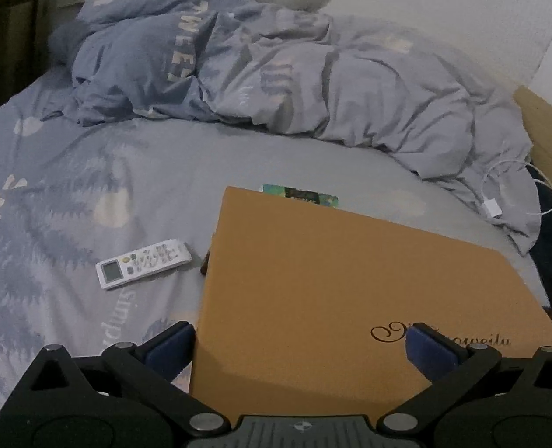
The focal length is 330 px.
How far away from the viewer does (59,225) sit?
1.371ft

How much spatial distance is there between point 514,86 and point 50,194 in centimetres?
171.8

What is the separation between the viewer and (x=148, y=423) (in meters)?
0.056

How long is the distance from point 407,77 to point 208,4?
2.279ft

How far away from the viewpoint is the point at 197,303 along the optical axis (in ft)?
1.280

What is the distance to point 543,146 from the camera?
0.978 metres

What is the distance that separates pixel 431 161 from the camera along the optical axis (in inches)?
31.69

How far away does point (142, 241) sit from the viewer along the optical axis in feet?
1.452

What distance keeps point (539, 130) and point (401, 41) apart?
2.359ft

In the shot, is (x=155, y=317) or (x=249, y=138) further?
(x=249, y=138)

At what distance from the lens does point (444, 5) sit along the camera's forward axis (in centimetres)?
95.7

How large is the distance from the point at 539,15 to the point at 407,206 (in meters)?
1.265

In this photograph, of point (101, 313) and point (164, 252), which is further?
point (164, 252)

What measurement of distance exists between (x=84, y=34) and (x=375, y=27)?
3.143 feet

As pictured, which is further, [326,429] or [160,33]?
[160,33]

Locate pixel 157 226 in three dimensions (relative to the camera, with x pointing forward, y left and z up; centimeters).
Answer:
(47.0, 17.8, -0.2)

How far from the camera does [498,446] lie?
0.130ft

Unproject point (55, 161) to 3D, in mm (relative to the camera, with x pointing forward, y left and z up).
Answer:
(518, 426, 126)

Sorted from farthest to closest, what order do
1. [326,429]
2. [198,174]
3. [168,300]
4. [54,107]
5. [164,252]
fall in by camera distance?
[54,107] → [198,174] → [164,252] → [168,300] → [326,429]

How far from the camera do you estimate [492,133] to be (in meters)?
0.896

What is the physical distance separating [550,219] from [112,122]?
1228 mm

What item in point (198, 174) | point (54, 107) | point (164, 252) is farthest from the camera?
point (54, 107)

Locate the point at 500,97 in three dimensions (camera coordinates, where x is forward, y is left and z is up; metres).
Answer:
(0.943, -0.814, 0.497)
